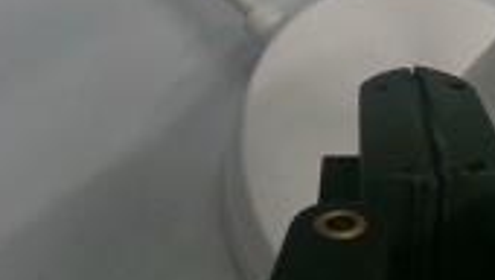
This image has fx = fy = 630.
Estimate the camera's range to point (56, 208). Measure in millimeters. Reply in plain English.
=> Measured from the camera, point (56, 208) is 155 mm away.
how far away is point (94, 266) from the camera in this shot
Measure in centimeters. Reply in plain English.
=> The camera is separated from point (94, 266) by 15.1 cm.
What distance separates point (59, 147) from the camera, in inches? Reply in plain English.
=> Point (59, 147) sits 6.4 in from the camera.
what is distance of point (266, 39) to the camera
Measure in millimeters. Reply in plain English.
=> In camera coordinates, point (266, 39) has a depth of 164 mm.
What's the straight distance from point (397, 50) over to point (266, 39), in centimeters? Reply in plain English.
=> The Euclidean distance from point (397, 50) to point (266, 39) measures 3.4 cm.
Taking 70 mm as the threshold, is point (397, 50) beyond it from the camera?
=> Yes
